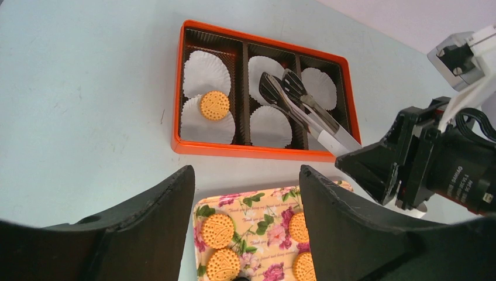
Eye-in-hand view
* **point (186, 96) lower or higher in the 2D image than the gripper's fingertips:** higher
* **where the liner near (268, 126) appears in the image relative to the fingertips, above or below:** above
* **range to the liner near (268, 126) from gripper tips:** 29.6 cm
